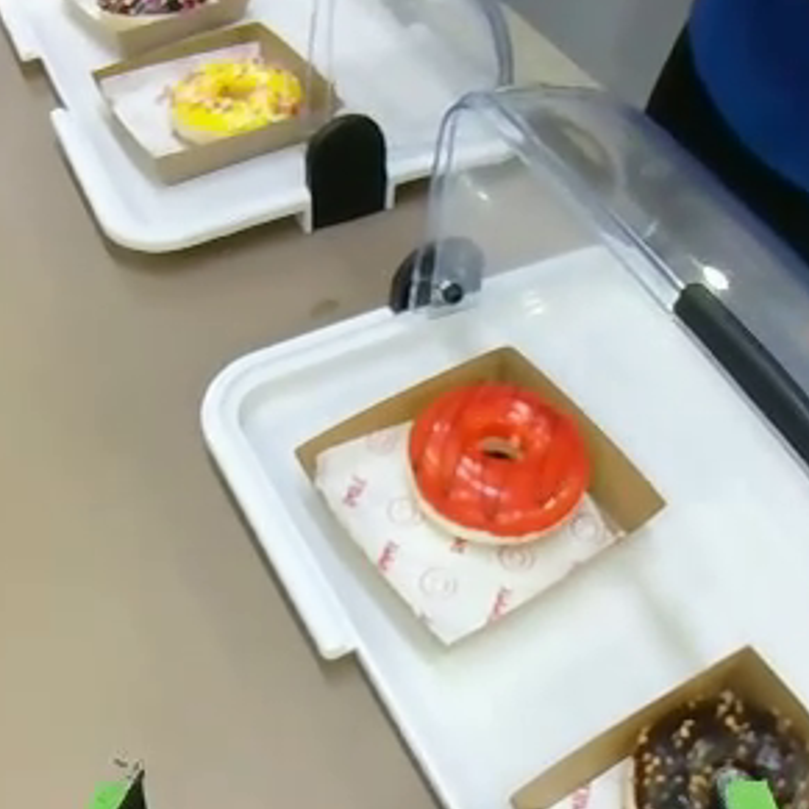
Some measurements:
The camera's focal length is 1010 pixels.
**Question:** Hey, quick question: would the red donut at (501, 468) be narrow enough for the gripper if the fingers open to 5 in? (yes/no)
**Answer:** yes

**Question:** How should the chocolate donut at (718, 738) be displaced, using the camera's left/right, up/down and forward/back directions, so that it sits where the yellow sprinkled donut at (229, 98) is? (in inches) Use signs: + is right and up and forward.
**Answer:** -10.3, 15.5, 9.4

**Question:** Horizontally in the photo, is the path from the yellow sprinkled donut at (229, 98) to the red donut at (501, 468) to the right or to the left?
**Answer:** right

